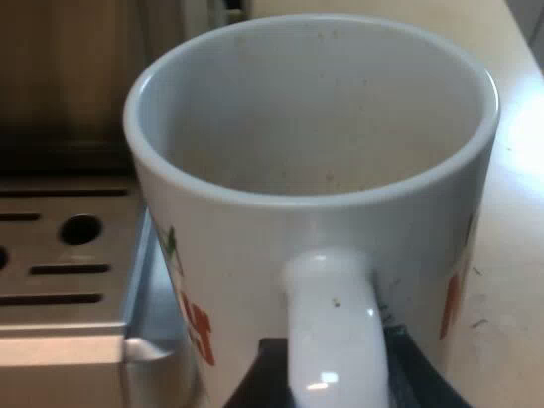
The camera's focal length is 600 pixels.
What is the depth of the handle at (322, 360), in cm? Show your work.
Real size ~ 1.5 cm
Opposite edges: (288, 362), (386, 357)
Size in the image = sqrt((386 - 288)**2 + (362 - 357)**2) = 98 px
Depth = focal length * real size / size in the image = 600 * 1.5 / 98 = 9.2 cm
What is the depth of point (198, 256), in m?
0.13
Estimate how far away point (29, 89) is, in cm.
29.7
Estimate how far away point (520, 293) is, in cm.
35.5
